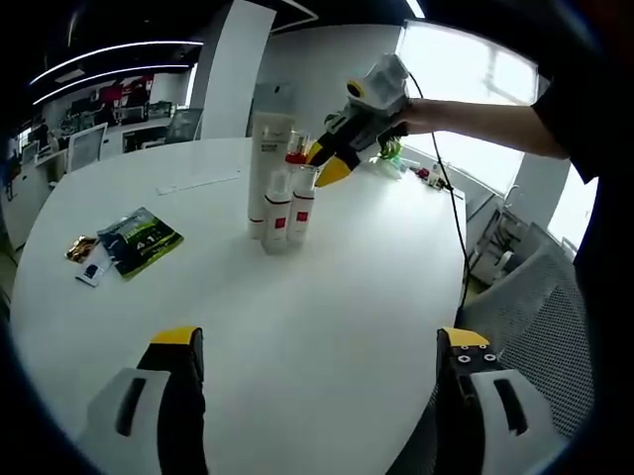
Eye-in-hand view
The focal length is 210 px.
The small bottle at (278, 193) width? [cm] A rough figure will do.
I'd estimate 3 centimeters.
